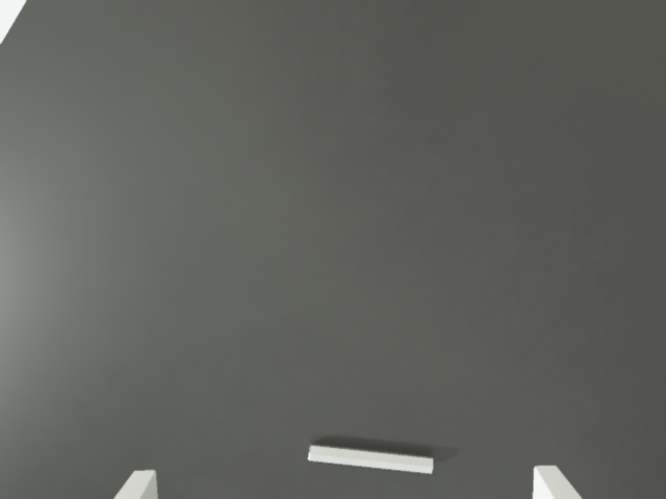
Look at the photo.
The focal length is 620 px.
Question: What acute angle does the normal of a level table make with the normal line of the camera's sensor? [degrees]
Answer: 26 deg

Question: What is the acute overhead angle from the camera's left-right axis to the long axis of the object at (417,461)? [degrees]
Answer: 6 deg

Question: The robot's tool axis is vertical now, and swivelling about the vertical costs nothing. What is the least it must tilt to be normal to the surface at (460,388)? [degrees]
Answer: 0 deg

